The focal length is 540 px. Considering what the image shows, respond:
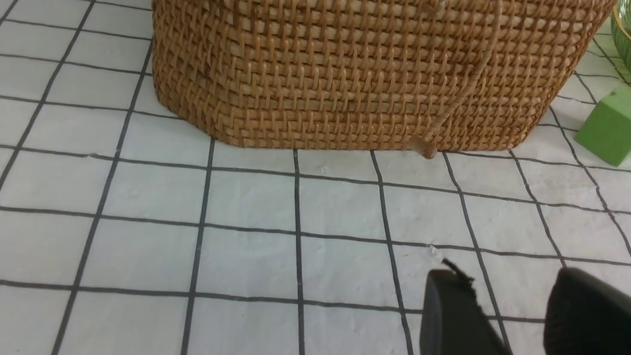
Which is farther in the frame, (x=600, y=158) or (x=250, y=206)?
(x=600, y=158)

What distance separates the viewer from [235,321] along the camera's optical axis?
24.0 cm

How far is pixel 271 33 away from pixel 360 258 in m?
0.123

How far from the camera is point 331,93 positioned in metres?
0.297

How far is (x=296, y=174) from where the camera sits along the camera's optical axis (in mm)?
313

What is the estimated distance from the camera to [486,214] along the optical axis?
0.319 m

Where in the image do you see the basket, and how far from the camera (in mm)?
[366, 52], 282 mm

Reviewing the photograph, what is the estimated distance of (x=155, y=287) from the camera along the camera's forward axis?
24.4 centimetres

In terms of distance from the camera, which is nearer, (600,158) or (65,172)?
(65,172)

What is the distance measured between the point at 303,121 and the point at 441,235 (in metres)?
0.100

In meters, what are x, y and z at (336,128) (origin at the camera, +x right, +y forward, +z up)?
(0.012, 0.316, 0.029)

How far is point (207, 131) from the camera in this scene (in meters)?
0.316

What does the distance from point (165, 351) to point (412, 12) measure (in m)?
0.196

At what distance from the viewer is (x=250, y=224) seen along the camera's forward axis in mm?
280

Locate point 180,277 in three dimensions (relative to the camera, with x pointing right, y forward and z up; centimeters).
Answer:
(-6.3, 25.0, -4.7)

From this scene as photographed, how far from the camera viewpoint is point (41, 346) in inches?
8.49

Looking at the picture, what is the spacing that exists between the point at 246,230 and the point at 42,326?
0.102 meters
